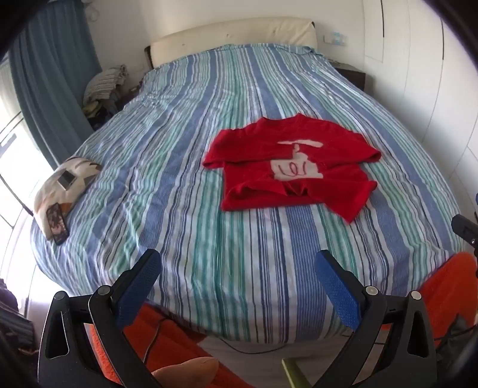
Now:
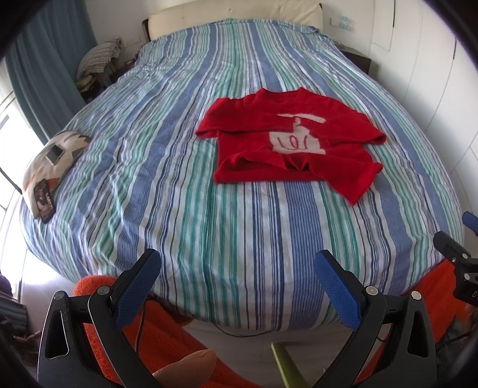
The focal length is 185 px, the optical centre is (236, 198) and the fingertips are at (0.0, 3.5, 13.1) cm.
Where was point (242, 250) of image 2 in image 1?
[249, 270]
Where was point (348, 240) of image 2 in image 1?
[346, 255]
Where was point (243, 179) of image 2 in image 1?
[248, 207]
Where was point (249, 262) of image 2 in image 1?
[256, 281]
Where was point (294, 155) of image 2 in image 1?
[293, 182]
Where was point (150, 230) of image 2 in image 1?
[165, 255]
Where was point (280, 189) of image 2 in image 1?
[282, 214]
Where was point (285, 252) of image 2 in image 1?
[288, 271]
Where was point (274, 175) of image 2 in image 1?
[276, 201]
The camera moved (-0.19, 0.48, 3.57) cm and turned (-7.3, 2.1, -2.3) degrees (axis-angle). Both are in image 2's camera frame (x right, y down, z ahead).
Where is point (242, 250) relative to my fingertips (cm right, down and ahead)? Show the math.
Same point in image 1: (249, 270)
Lens distortion: small
Corrected for the turn = (249, 270) rotated by (7.3, -2.1, 2.3) degrees = (239, 244)
Parallax in y = 244 - 250 = -6 px, too small to triangulate
Depth by eye ~ 28.1 cm
Right of the camera ~ 1.0 cm
Down from the camera ~ 8.1 cm
Offset = (right, down, depth) - fingertips = (1.0, 8.1, 28.1) - (0.0, 3.5, 13.1) = (1.0, 4.6, 15.0) cm
Between the fingers? no
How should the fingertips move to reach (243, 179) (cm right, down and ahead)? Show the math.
Same point in image 1: (248, 207)
Lens distortion: small
Corrected for the turn = (248, 207) rotated by (7.3, -2.1, 2.3) degrees = (241, 184)
Parallax in y = 184 - 179 = 5 px, too small to triangulate
Depth by eye ~ 33.9 cm
Right of the camera = (x - centre x) * depth / focal length = (243 - 236) * 33.9 / 185 = 1.3 cm
Down from the camera = (y - centre y) * depth / focal length = (179 - 198) * 33.9 / 185 = -3.5 cm
Offset = (right, down, depth) - fingertips = (1.3, -3.5, 33.9) - (0.0, 3.5, 13.1) = (1.3, -7.0, 20.8) cm
Between the fingers? no
